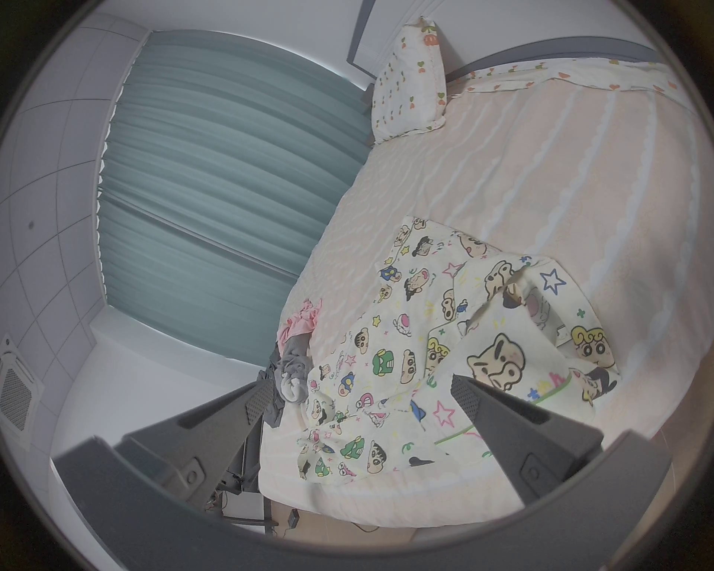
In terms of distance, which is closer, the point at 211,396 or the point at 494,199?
the point at 494,199

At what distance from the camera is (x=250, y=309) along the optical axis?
194.1cm

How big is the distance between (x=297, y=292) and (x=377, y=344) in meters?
1.116

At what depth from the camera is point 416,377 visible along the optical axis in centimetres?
25.3

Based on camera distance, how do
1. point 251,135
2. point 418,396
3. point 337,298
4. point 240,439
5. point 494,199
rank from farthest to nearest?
point 251,135 → point 337,298 → point 494,199 → point 418,396 → point 240,439

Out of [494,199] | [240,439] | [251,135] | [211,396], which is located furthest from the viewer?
[211,396]

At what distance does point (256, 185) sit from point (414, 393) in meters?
1.702

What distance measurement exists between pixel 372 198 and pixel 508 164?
529 mm

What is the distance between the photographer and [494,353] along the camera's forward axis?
0.122m

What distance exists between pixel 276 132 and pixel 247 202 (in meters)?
0.606

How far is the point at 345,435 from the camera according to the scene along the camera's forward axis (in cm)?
30.5

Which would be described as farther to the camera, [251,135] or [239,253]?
[239,253]

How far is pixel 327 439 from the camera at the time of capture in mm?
327

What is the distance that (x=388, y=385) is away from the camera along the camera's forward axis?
0.293 meters

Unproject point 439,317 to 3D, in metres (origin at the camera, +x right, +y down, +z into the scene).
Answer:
(0.113, 0.043, 0.249)

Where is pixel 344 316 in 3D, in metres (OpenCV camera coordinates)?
(-0.033, 0.083, 0.524)

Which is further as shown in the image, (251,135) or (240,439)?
(251,135)

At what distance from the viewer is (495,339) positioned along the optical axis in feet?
0.411

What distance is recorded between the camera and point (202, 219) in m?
1.356

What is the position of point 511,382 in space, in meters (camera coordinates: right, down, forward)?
(0.108, 0.067, 0.103)

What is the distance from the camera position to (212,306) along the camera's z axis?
1826mm

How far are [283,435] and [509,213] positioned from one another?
933mm

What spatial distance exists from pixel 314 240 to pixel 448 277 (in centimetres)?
156.6
